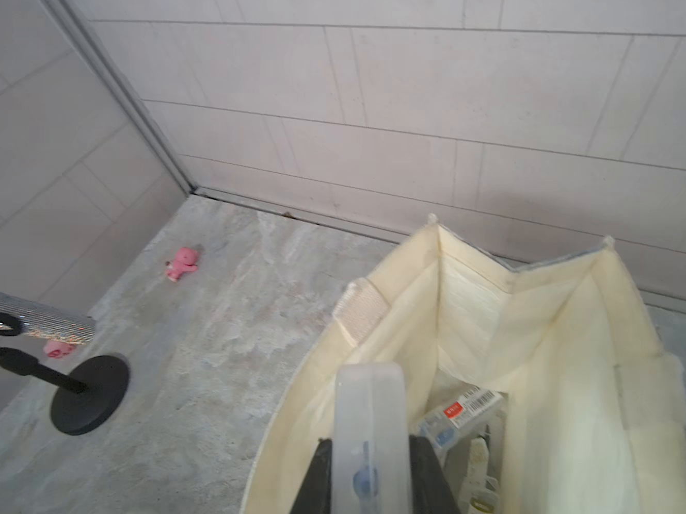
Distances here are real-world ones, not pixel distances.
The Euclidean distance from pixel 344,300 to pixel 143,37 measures 57.1 cm.
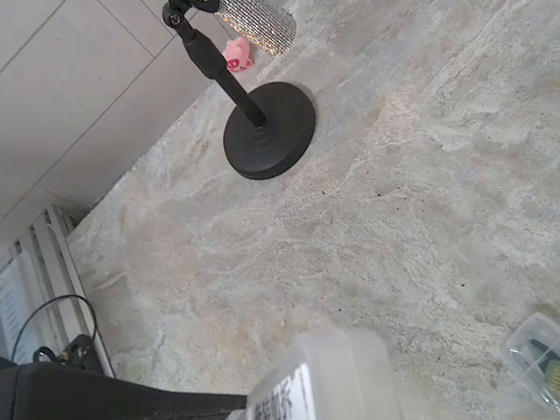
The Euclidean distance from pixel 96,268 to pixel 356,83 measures 39.2 cm.
